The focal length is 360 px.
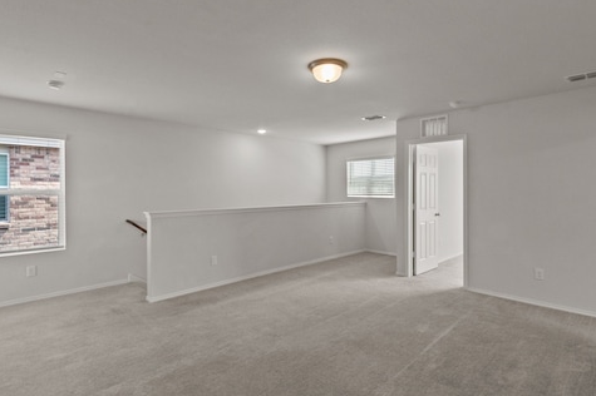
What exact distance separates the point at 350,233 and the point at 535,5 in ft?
18.8

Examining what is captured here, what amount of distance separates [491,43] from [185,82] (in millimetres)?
2862

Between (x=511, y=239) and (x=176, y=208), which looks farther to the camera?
(x=176, y=208)

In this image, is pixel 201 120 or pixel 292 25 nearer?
pixel 292 25

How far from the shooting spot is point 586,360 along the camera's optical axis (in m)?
2.90

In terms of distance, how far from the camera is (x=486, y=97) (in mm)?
4292

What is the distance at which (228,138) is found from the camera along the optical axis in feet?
22.4

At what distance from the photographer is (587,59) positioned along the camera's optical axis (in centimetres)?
307

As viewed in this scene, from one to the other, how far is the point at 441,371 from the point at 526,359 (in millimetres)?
789

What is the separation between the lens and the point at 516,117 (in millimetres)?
4398

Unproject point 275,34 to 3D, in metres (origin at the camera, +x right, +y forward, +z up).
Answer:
(-0.17, 2.59, 1.20)

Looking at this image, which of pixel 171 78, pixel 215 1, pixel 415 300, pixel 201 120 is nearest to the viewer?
pixel 215 1

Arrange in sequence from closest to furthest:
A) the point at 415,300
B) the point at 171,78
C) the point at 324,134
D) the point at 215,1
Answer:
1. the point at 215,1
2. the point at 171,78
3. the point at 415,300
4. the point at 324,134

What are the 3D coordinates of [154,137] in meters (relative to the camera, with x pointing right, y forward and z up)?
(-2.29, 5.70, 0.98)

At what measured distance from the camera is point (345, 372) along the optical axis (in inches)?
107

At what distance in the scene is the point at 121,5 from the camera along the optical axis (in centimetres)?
219

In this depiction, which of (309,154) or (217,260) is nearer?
(217,260)

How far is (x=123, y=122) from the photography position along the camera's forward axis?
210 inches

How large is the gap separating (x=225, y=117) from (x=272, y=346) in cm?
360

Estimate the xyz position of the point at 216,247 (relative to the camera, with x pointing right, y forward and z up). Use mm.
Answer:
(-1171, 5152, -707)

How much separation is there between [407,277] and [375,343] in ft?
8.37

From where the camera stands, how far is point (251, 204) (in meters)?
7.28

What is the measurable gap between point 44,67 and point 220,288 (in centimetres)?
327
